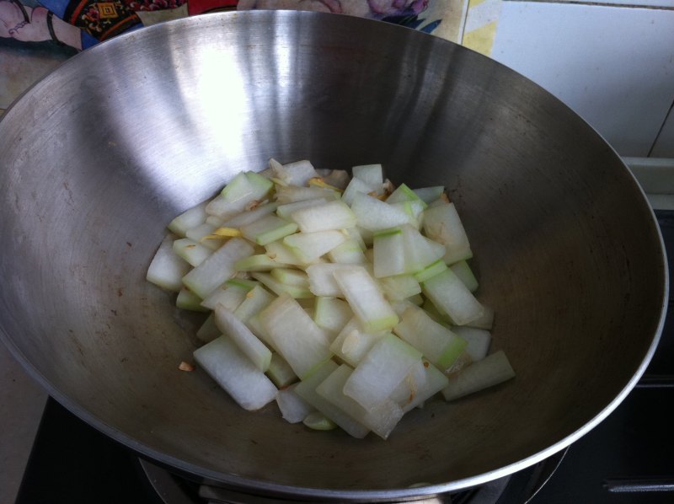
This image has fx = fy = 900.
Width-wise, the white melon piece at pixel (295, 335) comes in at 0.025 m.
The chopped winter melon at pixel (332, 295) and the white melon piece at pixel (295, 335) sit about 0.033 m from each other.
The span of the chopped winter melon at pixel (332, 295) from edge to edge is 0.203 m.
